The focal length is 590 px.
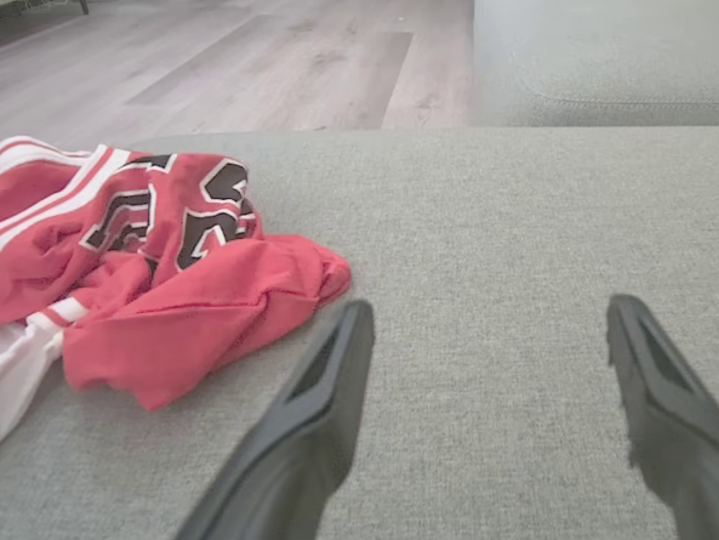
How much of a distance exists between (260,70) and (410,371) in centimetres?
192.6

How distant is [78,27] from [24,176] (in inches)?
108.21

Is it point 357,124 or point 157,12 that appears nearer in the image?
point 357,124

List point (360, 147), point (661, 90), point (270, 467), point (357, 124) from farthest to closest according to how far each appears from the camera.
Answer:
point (357, 124) → point (661, 90) → point (360, 147) → point (270, 467)

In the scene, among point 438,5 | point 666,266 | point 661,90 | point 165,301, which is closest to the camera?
point 165,301

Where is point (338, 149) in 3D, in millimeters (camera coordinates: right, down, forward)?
(-15, -93, 471)

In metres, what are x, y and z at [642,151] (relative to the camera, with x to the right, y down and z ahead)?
(0.209, -0.089, 0.410)

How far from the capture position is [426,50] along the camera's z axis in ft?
7.113

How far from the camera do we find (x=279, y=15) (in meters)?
2.791

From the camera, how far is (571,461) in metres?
0.210

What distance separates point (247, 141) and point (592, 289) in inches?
12.87

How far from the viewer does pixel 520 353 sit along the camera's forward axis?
0.828 feet

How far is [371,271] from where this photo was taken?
0.315m

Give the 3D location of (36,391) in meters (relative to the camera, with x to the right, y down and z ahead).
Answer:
(-0.132, 0.051, 0.277)

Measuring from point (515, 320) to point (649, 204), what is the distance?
0.455 feet

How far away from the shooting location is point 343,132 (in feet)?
1.661

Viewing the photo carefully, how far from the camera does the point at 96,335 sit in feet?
0.757

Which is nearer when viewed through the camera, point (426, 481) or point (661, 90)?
point (426, 481)

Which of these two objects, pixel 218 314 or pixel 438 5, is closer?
pixel 218 314

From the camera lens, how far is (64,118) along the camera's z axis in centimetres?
173.7

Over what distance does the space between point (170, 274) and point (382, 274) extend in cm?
9.7

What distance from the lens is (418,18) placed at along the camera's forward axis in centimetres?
264.3

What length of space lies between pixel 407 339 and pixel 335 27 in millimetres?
2515
